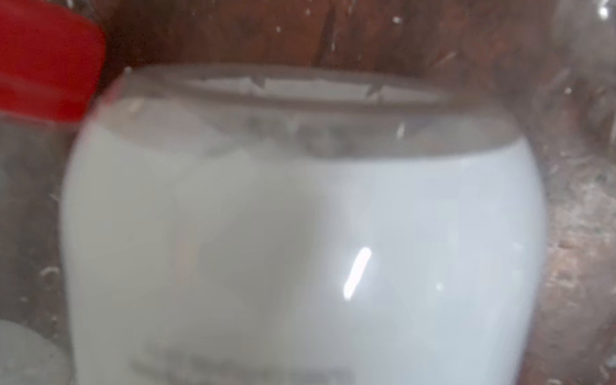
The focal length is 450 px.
Query: What is the distance between the camera and the point at (24,357)? Give it in mm. Roughly is fine.
Result: 84 millimetres.
Query: Now find how far the point at (56,328) is from the point at (24,357). Give it in mm. Roughly is fine.
Result: 7 millimetres.
Query: Please report the distance between the lens and the point at (614,212). Give it in mm. Roughly is fine.
Result: 95 millimetres.
